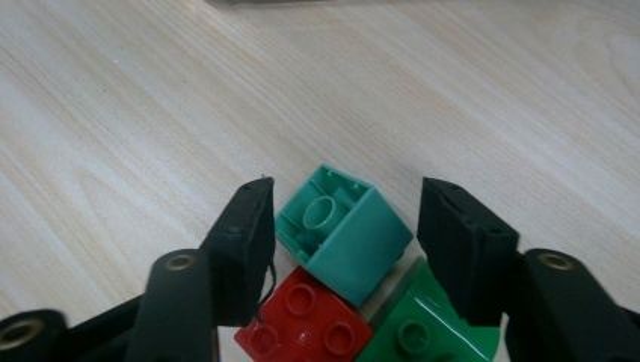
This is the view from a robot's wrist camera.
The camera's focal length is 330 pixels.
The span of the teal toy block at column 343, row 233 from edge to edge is 42 mm.
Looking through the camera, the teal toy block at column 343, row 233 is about 97 mm away.
